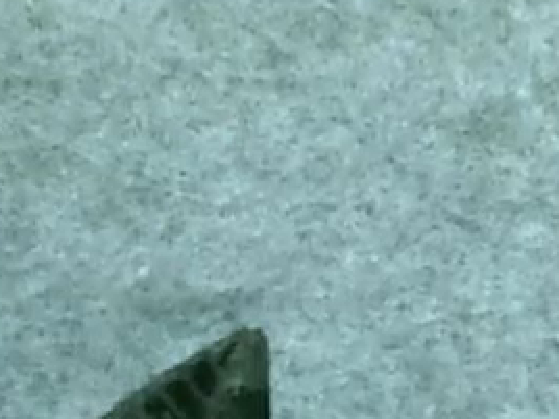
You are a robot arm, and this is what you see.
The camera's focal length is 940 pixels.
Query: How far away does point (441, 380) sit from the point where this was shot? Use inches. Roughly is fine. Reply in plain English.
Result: Point (441, 380) has a depth from the camera of 6 inches.
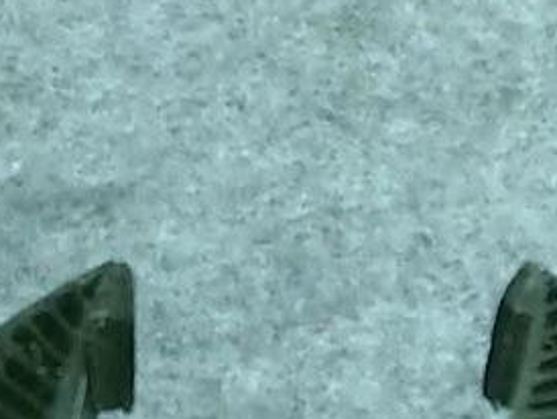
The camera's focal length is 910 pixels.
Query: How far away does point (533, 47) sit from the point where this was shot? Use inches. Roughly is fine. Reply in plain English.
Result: Point (533, 47) has a depth from the camera of 7 inches.
